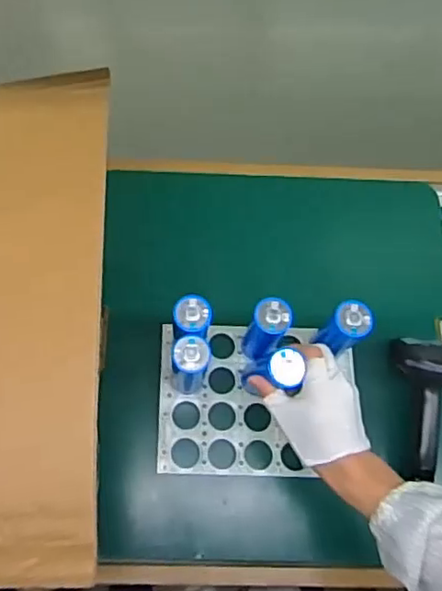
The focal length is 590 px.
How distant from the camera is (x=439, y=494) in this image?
0.553 meters

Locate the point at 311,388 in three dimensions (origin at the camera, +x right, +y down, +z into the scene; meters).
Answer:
(0.089, 0.091, 0.603)

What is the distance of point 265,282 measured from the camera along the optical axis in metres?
0.995

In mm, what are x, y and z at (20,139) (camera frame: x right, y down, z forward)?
(-200, -156, 570)

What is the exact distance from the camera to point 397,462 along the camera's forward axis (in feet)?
2.329

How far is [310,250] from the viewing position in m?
0.975

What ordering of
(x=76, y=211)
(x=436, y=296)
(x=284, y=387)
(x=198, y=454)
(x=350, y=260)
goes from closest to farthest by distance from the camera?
(x=76, y=211)
(x=284, y=387)
(x=198, y=454)
(x=436, y=296)
(x=350, y=260)

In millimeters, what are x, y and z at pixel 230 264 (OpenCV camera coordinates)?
(15, -54, 1014)

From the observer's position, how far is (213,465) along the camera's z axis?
71.8 centimetres

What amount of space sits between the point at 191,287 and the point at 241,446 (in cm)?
36.0

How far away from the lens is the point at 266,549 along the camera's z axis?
2.501 feet

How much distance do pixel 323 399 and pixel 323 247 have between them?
0.413 m

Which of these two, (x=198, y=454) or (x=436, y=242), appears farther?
(x=436, y=242)

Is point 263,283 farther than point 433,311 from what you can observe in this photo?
Yes

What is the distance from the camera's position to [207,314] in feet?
2.048

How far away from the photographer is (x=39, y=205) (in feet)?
1.773

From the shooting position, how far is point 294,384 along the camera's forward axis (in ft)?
1.992

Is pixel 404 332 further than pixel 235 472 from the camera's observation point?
Yes

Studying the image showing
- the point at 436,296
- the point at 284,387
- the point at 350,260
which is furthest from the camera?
the point at 350,260

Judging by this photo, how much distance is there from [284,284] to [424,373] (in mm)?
317

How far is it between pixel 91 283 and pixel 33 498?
0.173m

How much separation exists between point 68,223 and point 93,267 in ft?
0.184

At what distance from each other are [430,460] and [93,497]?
418mm
